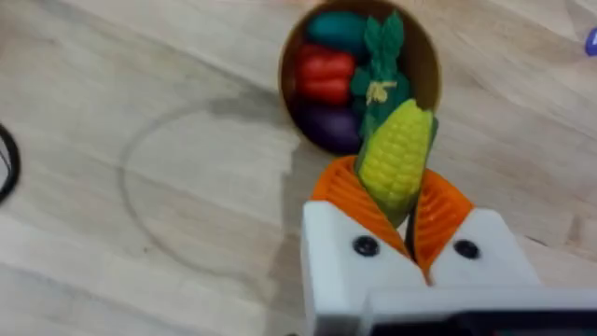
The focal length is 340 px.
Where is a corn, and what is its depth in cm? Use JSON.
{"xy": [395, 153], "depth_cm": 16.5}
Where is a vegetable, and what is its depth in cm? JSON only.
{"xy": [324, 64], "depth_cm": 32.9}
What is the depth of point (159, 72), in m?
0.382
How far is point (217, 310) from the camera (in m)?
0.374
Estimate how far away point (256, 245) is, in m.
0.380
